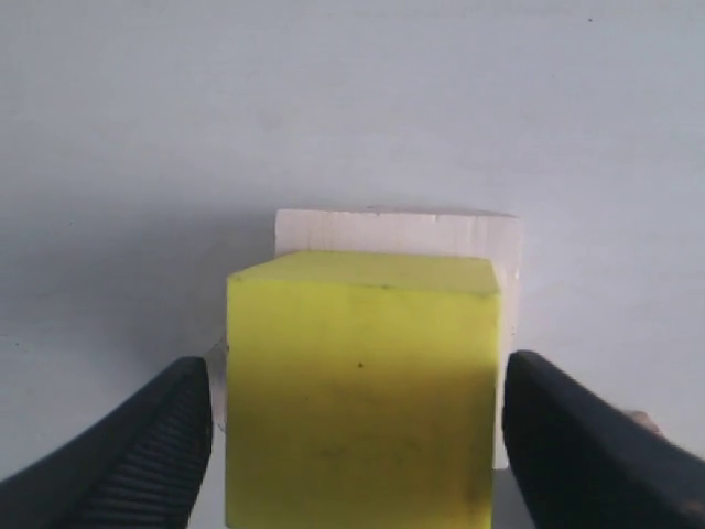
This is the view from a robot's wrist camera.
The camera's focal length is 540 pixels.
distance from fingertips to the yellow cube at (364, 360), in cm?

0.9 cm.

